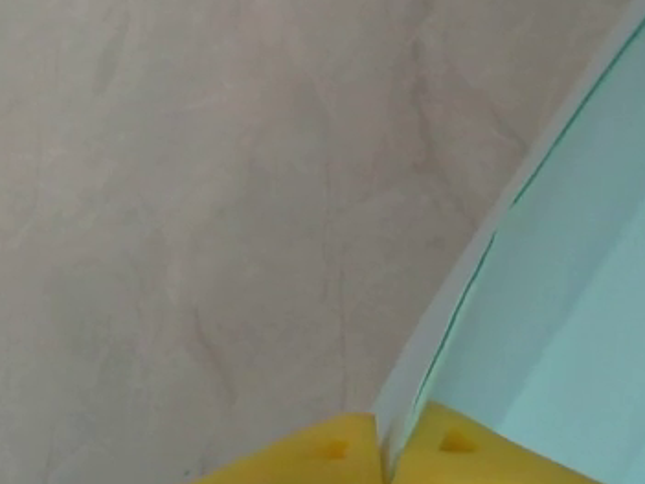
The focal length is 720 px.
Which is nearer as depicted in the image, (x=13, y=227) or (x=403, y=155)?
(x=403, y=155)

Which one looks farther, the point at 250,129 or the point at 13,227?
the point at 13,227

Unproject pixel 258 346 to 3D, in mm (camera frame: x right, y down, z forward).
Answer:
(-24, 39, 279)

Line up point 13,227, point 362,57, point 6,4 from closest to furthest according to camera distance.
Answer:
point 362,57 → point 13,227 → point 6,4

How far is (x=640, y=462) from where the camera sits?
21.0 cm

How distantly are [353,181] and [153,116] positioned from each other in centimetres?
10.3

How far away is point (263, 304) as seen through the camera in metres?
0.281

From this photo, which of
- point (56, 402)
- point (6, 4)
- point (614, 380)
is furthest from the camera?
point (6, 4)

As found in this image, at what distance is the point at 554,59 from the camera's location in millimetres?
256

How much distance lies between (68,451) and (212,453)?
65mm

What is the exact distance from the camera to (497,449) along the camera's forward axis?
3.13 inches

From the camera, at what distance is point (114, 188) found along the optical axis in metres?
0.322

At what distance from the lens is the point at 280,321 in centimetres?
27.7

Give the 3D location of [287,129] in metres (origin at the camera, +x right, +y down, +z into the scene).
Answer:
(-0.014, -0.046, 0.294)

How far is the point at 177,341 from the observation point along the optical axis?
11.53 inches

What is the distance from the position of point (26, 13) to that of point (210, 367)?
0.698 ft

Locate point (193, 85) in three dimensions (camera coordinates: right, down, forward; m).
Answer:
(-0.056, -0.069, 0.317)

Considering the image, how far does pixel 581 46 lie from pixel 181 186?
170 millimetres

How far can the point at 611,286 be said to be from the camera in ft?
0.705

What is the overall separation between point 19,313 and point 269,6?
17.2 centimetres

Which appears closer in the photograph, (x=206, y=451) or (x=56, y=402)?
(x=206, y=451)

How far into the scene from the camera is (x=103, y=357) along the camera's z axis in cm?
30.5

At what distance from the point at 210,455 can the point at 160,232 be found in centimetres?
9.2
